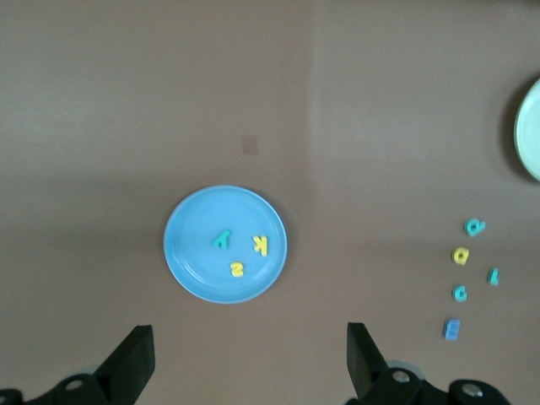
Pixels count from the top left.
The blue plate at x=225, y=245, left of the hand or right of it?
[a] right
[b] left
b
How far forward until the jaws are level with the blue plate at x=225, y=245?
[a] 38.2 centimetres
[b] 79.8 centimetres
a
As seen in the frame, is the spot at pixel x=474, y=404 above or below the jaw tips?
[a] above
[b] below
b
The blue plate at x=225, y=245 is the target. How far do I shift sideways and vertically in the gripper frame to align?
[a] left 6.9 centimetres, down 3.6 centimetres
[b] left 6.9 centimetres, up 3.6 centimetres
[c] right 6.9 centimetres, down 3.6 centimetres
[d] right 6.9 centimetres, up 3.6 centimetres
a
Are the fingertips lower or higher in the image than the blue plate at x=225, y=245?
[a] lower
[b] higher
a
